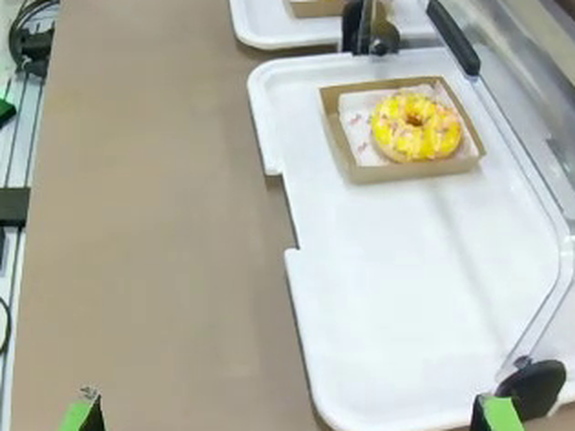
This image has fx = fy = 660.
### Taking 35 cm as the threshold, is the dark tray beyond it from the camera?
I don't see the dark tray anywhere in the frame.

